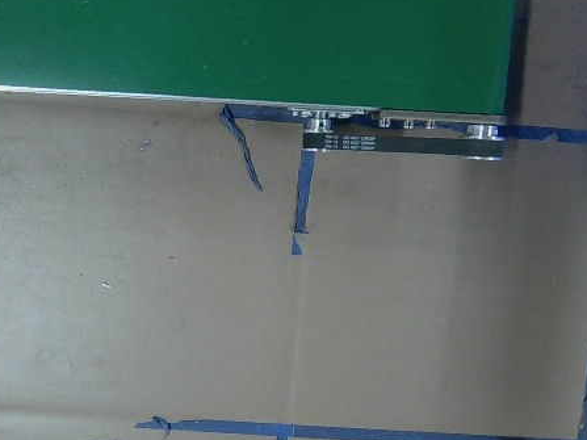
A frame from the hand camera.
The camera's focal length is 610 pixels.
In this photo, of the surface at 499,153 and the surface at 193,277, the more distant one is the surface at 193,277.
From the viewpoint of this photo, the surface at 561,62 is eighteen inches away.
Measured from the camera, the surface at 24,327 is eighteen inches away.
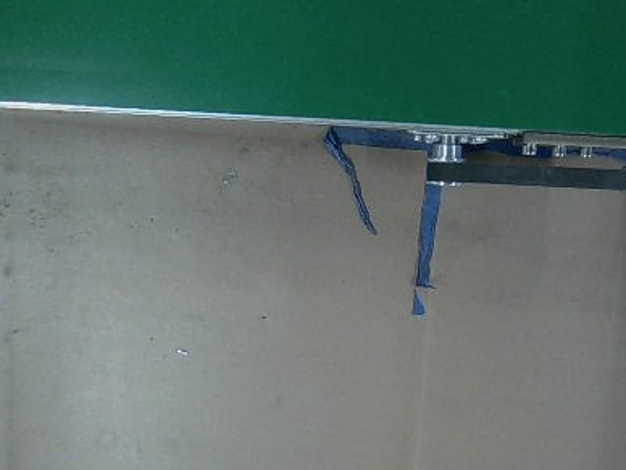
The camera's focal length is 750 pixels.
In this photo, of the surface at 68,209 and the surface at 268,28, the more distant one is the surface at 68,209.
From the viewpoint of this photo, the surface at 92,131 is eighteen inches away.
Measured from the camera, the surface at 128,223 is eighteen inches away.
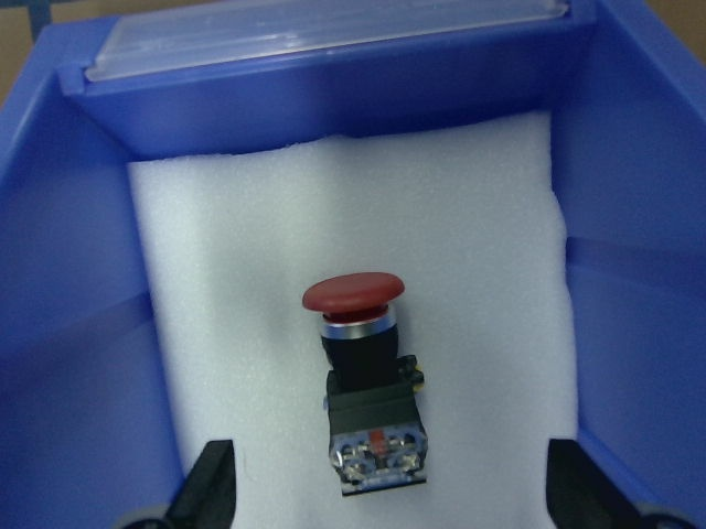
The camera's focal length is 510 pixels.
In this photo, of the surface at 34,287 and the surface at 485,348, the more distant one is the surface at 485,348.
From the viewpoint of this photo, the surface at 407,227 is eight inches away.
Measured from the camera, the surface at 495,262 is eight inches away.
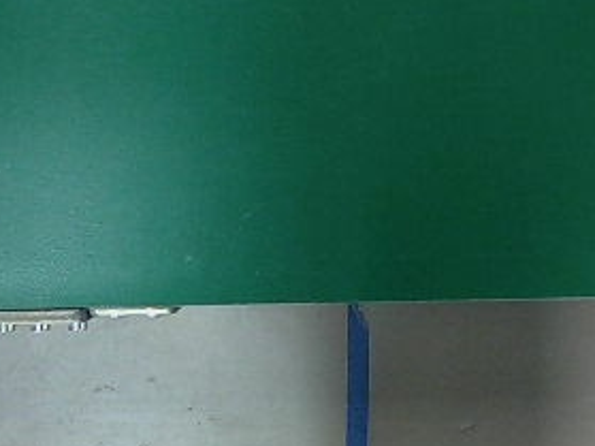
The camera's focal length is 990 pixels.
In this photo, of the surface at 116,380 and the surface at 316,124, the more distant one is the surface at 116,380.
From the viewpoint of this photo, the surface at 303,361 is eighteen inches away.
Measured from the camera, the surface at 306,129 is fifteen inches away.
